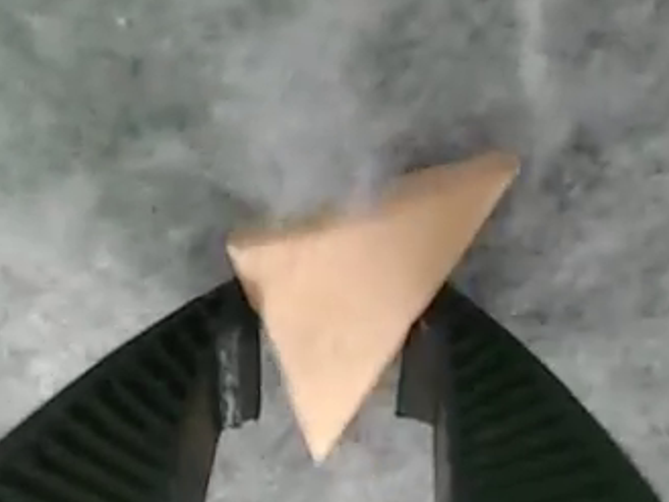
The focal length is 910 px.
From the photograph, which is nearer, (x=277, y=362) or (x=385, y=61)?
(x=385, y=61)

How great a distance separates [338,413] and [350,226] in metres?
0.026

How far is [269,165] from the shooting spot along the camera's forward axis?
0.364 ft

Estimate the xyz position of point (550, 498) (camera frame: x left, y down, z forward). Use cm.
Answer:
(-2.1, 2.4, 9.1)

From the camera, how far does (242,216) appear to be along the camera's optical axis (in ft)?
0.376

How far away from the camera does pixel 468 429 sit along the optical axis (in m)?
0.100

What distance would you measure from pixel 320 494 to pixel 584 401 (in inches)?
1.61

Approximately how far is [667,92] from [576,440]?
0.041 m

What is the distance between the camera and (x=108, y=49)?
10.3 cm

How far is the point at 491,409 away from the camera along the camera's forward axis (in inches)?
4.04

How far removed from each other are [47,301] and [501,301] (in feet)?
0.196

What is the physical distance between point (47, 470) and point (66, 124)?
0.040m

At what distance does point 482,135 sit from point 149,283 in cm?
4.7

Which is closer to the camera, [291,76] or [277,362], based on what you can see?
[291,76]

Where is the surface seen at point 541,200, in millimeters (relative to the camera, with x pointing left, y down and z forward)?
(-25, -6, 112)

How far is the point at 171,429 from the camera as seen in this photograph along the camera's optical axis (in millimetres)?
100

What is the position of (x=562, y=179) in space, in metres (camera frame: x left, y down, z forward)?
(-0.028, -0.009, 0.111)

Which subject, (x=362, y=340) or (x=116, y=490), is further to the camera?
(x=362, y=340)

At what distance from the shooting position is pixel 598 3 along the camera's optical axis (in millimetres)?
99

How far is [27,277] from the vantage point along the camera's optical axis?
12.0cm

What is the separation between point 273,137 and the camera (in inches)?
4.28
